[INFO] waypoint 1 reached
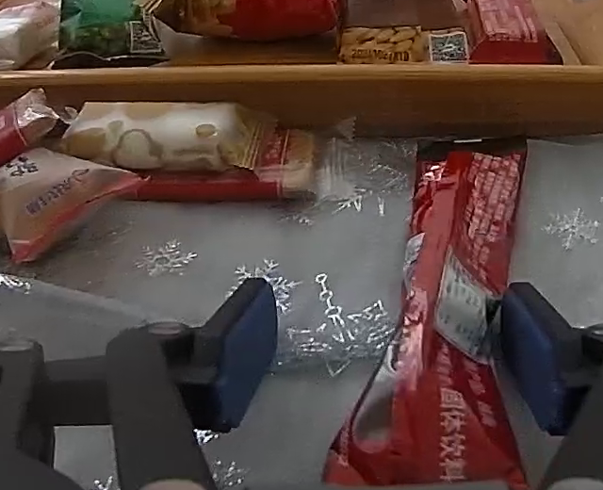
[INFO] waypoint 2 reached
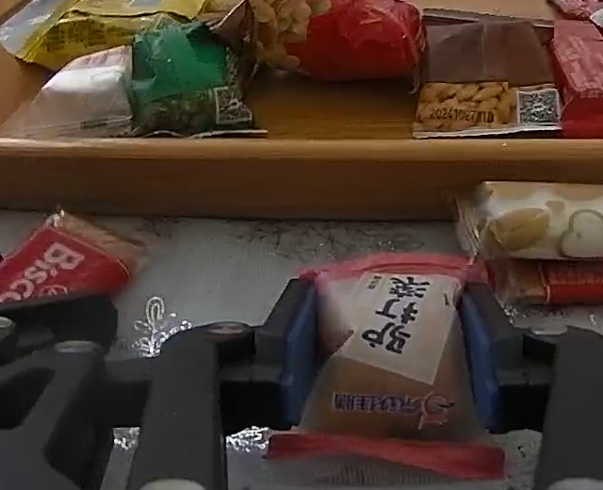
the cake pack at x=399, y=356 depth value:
12.6 cm.
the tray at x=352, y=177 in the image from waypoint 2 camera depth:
19.9 cm.
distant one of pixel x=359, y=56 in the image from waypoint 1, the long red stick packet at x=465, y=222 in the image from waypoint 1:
Pixel x=359, y=56 in the image from waypoint 1.
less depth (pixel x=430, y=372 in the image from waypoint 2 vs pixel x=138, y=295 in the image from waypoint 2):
Pixel x=430, y=372 in the image from waypoint 2.
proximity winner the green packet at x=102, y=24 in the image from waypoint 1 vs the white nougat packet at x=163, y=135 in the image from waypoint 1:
The white nougat packet.
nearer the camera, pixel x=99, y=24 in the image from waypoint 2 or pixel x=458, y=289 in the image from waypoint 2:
Pixel x=458, y=289 in the image from waypoint 2.
